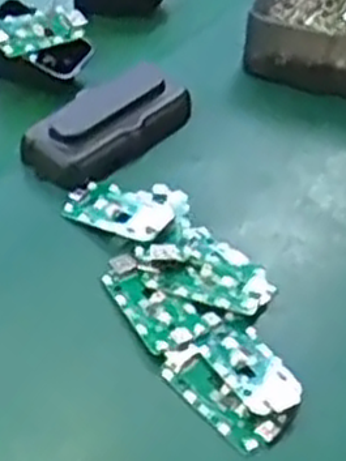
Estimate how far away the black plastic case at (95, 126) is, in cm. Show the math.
Edge pixels: (39, 177), (175, 83)
Physical size ≈ 9.9 cm
Size in pixels = sqrt((175 - 39)^2 + (177 - 83)^2) = 165 px
Focal length ≈ 910 px
Depth = focal length * physical size / size in pixels = 910 * 9.9 / 165 = 54.6 cm
